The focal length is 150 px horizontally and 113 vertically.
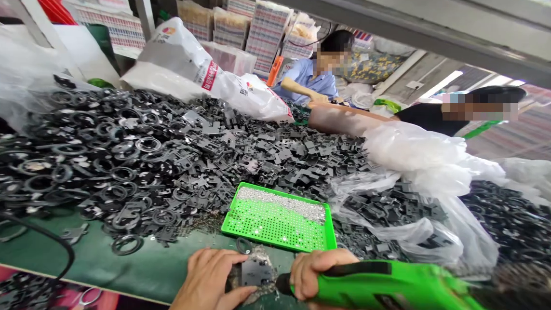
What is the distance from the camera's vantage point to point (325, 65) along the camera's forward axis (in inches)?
38.74

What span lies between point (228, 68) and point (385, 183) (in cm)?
211.7

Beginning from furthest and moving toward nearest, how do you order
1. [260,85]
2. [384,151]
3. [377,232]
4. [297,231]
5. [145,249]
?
[260,85]
[384,151]
[377,232]
[297,231]
[145,249]

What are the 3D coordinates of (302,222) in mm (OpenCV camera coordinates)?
(64, 219, 385)

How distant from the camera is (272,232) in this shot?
338mm

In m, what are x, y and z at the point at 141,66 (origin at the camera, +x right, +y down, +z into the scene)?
(-0.391, -0.343, 0.395)

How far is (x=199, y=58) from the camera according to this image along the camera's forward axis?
48.8cm

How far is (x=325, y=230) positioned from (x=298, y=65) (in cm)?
114.1

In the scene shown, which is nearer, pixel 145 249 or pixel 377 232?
pixel 145 249

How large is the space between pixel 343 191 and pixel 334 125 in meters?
0.35

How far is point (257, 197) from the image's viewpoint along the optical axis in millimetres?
389

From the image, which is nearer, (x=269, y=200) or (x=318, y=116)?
(x=269, y=200)

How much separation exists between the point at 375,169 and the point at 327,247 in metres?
0.30

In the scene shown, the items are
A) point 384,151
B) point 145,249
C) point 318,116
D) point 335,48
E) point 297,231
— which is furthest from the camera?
point 335,48

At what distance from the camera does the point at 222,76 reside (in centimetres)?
50.6

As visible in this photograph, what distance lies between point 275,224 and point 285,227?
25 millimetres

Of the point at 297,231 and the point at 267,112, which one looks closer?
the point at 297,231

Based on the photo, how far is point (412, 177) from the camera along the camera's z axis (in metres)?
0.50

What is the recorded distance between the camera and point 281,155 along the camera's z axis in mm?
428

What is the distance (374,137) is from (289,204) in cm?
37.8

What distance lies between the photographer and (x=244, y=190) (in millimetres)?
391

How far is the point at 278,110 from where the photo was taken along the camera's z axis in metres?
0.68

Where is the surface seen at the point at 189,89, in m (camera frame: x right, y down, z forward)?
(-0.280, -0.283, 0.459)
